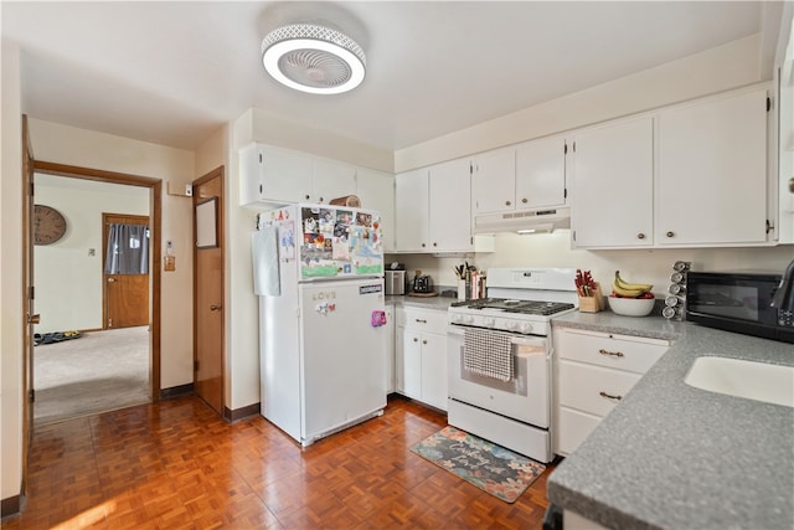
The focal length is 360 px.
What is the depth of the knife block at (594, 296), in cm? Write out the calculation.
Opposite edges: (596, 282), (596, 312)
True size ≈ 21.3 cm
Size in pixels = 312 − 282 = 30 px
Distance from the camera = focal length × true size / size in pixels = 360 × 21.3 / 30 = 255.6 cm
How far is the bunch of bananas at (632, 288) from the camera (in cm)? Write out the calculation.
Opposite edges: (612, 284), (653, 287)
True size ≈ 26.7 cm
Size in pixels = √((653 − 612)² + (287 − 284)²) = 41 px
Distance from the camera = focal length × true size / size in pixels = 360 × 26.7 / 41 = 234.4 cm
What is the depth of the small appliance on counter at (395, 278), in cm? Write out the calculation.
Opposite edges: (395, 262), (395, 295)
True size ≈ 33.7 cm
Size in pixels = 295 − 262 = 33 px
Distance from the camera = focal length × true size / size in pixels = 360 × 33.7 / 33 = 367.6 cm
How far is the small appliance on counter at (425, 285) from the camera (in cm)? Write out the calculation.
Opposite edges: (420, 270), (420, 296)
True size ≈ 26.3 cm
Size in pixels = 296 − 270 = 26 px
Distance from the camera = focal length × true size / size in pixels = 360 × 26.3 / 26 = 364.2 cm
